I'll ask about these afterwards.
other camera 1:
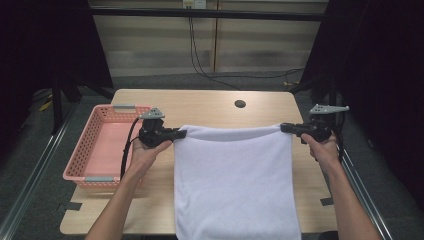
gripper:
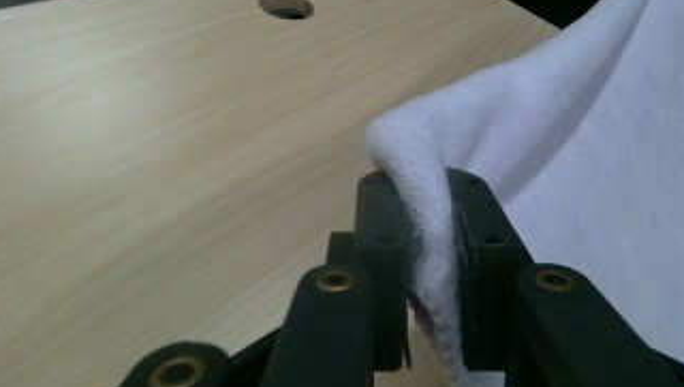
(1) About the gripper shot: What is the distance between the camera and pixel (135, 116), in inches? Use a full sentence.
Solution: Measured from the camera, pixel (135, 116) is 11.6 inches away.
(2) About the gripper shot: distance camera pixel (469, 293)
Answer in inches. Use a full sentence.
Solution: Pixel (469, 293) is at a depth of 3.1 inches.
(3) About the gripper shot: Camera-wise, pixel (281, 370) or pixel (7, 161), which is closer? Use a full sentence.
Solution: Of pixel (281, 370) and pixel (7, 161), the shallower in depth is pixel (281, 370).
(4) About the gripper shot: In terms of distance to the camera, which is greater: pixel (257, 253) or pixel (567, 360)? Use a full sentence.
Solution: From the camera's viewpoint, the farther of pixel (257, 253) and pixel (567, 360) is pixel (257, 253).
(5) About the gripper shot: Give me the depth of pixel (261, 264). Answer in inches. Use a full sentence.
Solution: Pixel (261, 264) sits 9.6 inches from the camera.
